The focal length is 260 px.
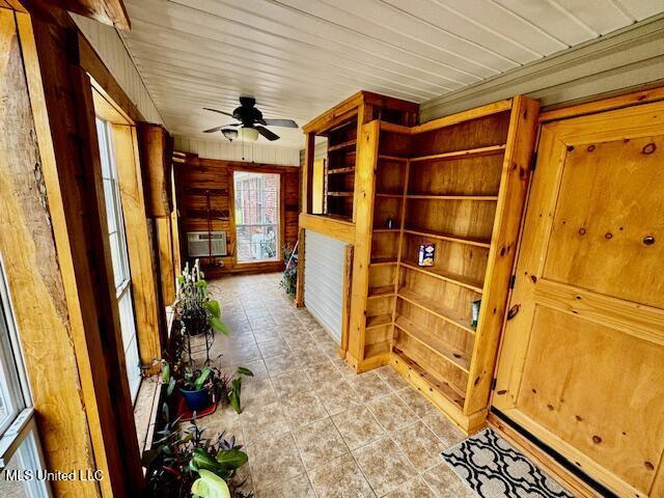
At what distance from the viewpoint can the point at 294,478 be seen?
1607mm

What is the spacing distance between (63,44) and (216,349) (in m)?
2.76

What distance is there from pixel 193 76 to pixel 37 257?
1911mm

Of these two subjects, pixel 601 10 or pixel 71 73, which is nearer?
pixel 71 73

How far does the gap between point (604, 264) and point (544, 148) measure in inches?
29.4

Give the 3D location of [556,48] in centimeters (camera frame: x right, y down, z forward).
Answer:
(129, -115, 151)

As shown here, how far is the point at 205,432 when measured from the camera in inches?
75.1

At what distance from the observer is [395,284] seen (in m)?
2.65

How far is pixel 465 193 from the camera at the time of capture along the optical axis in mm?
2109

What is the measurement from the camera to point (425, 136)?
2.42 metres

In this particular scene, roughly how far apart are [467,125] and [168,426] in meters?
2.97

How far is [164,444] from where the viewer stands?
1.50 meters

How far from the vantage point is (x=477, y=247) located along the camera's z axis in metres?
2.06

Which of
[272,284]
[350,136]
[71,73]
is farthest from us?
[272,284]

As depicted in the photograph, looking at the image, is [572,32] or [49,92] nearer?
[49,92]

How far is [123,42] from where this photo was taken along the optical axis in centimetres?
157

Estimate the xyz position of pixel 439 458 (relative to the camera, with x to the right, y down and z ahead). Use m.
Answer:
(0.72, 1.40, 1.76)

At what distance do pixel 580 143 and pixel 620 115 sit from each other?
183mm

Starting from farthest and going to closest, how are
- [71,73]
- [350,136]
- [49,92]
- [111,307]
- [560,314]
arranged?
[350,136] > [560,314] > [111,307] > [71,73] > [49,92]

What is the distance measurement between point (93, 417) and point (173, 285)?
2.60m

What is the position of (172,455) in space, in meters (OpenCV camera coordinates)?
(-0.87, 1.13, 1.45)

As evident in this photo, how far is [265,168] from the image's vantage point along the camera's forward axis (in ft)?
17.9

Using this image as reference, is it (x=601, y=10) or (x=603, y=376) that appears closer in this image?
(x=601, y=10)
